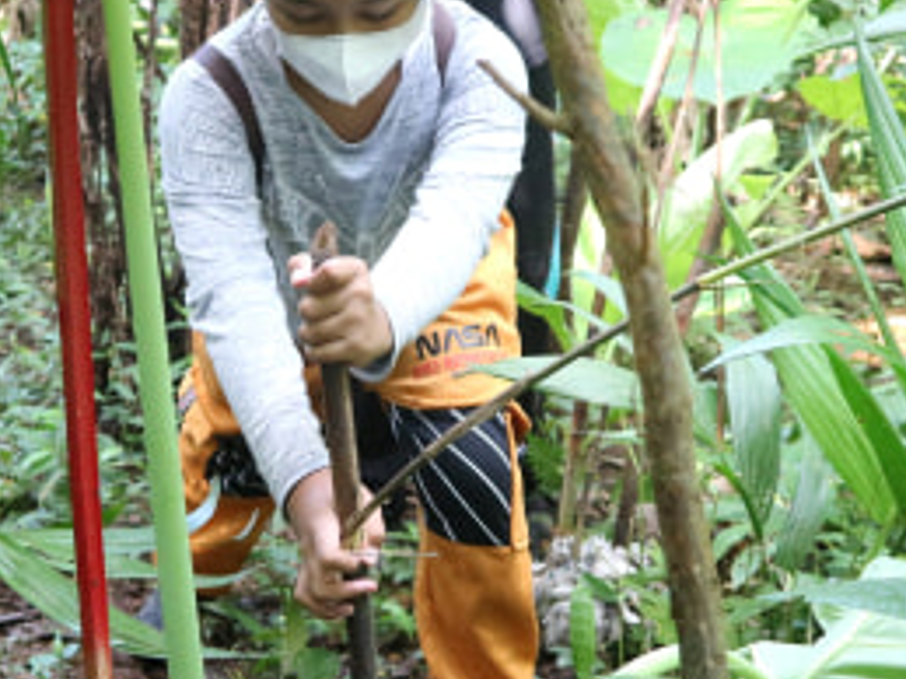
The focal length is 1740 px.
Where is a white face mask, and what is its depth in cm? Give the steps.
Position in the image: (355, 57)
Edges: (299, 75), (428, 22)
Size in pixels = √((428 - 299)² + (75 - 22)²) = 139 px
True size ≈ 17.9 cm
Depth = focal length × true size / size in pixels = 1740 × 17.9 / 139 = 224.1 cm
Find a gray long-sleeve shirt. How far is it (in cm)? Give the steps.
Position in the image: (341, 183)
Edges: (215, 369), (473, 12)
Size in pixels = √((473 - 215)² + (369 - 12)²) = 440 px
True size ≈ 57.5 cm
Depth = focal length × true size / size in pixels = 1740 × 57.5 / 440 = 227.4 cm
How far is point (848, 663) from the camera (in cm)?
144.8
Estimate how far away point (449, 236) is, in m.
2.160
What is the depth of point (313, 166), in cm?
235.7
